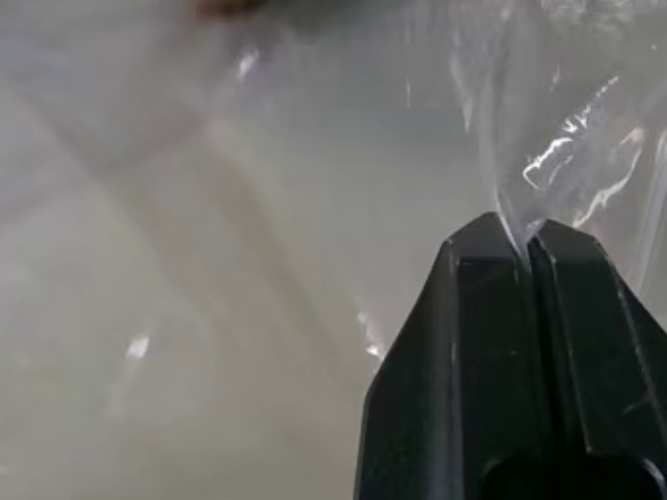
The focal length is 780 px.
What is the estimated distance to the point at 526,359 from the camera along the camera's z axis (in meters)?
0.07

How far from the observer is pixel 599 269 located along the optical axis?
7.6cm

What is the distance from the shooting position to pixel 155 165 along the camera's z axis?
203mm

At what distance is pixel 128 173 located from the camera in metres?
0.20

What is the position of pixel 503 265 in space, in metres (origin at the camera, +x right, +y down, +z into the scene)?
(0.017, 0.002, 0.077)

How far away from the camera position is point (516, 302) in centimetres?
7.1

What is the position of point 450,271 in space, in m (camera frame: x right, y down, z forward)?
(0.012, 0.002, 0.078)

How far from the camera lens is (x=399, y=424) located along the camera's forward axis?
0.06 metres

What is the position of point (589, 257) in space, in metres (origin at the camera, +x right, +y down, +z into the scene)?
(0.026, 0.001, 0.078)

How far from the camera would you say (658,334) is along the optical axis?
0.07 metres

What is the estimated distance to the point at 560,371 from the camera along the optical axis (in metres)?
0.06

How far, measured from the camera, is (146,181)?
0.653ft
